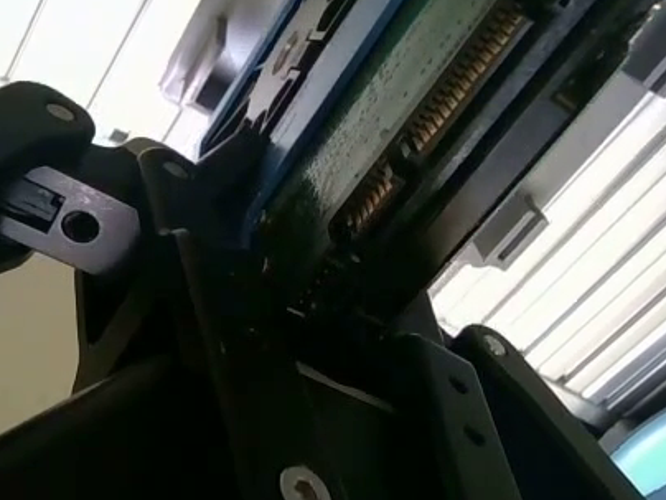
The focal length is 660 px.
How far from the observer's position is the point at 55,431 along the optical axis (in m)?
0.07

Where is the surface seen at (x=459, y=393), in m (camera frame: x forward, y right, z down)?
(0.099, 0.018, 0.021)

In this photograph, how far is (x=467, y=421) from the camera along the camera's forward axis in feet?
0.31

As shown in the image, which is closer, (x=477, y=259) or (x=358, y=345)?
(x=358, y=345)

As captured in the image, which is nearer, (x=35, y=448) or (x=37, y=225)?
(x=35, y=448)

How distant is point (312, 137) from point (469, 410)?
5.8 cm

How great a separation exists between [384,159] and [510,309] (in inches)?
12.55

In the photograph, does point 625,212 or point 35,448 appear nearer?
point 35,448

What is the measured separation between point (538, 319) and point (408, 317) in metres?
0.31

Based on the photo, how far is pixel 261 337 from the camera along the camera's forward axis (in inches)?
3.40

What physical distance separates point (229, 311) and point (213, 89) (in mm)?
232

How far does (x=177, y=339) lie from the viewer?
8.7 cm

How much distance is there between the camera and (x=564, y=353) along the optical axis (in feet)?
1.41

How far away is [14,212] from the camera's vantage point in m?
0.10

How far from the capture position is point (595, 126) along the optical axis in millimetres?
335

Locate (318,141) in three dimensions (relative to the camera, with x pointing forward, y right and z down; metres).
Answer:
(0.124, -0.003, -0.021)

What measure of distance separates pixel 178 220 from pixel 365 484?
4.9 cm

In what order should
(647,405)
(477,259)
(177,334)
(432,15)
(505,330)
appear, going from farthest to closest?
(647,405) → (505,330) → (477,259) → (432,15) → (177,334)

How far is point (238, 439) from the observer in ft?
0.23

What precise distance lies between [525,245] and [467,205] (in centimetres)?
24.8

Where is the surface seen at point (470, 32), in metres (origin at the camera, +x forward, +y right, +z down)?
(0.096, 0.020, -0.032)

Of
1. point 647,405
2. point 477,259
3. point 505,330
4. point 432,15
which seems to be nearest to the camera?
point 432,15

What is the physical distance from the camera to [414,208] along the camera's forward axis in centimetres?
10.5
